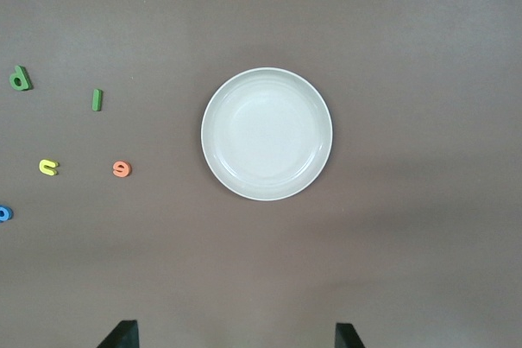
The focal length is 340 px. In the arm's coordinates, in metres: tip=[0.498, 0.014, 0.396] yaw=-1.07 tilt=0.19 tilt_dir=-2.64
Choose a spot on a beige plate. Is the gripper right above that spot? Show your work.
Beige plate: pixel (266, 134)
Going straight down, the gripper lands at: (252, 172)
Error right in the image ~ 0.024 m
Error up in the image ~ 0.059 m
Image right, in the arm's axes = (cos(yaw), sin(yaw)) = (cos(-1.07), sin(-1.07)) = (0.480, -0.877)
Image up, in the arm's axes = (-sin(yaw), cos(yaw)) = (0.877, 0.480)
Move = error right * image right + error up * image up = 0.024 * (0.480, -0.877) + 0.059 * (0.877, 0.480) = (0.063, 0.007) m
New position = tip + move = (0.498, 0.014) + (0.063, 0.007) = (0.561, 0.021) m
Distance to move = sqrt(0.063**2 + 0.007**2) = 0.063 m
Lined up (within 0.02 m)? 0.063 >= 0.02, so no
